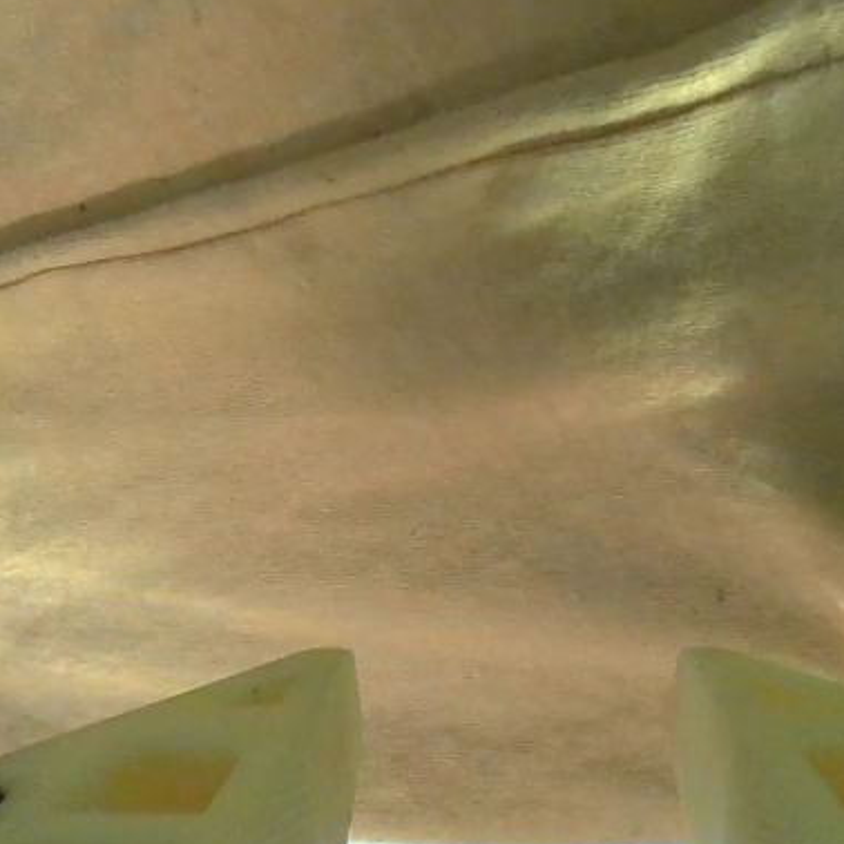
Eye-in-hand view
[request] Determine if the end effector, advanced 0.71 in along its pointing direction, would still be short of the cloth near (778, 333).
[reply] Yes
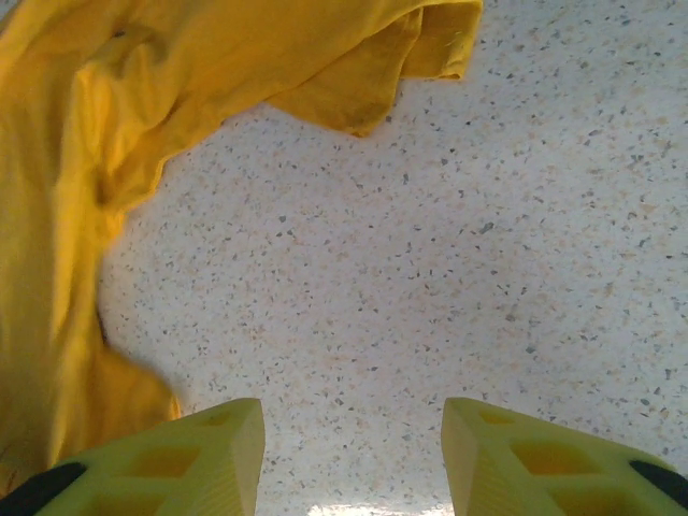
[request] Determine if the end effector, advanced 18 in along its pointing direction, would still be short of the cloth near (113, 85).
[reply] No
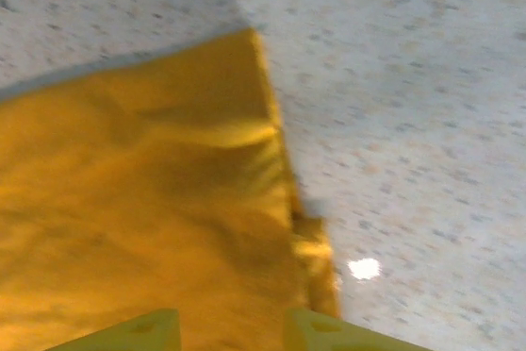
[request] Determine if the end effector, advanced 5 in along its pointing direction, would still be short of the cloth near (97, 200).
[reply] No
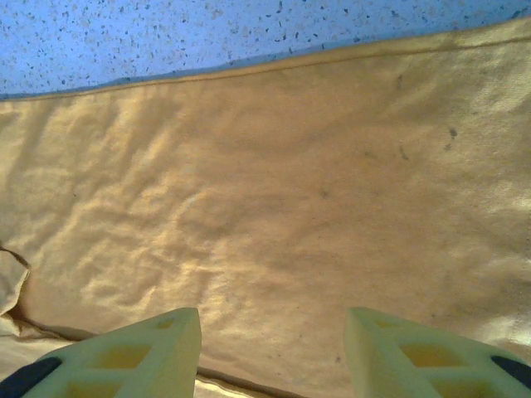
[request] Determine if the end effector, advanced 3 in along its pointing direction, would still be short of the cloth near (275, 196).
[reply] Yes
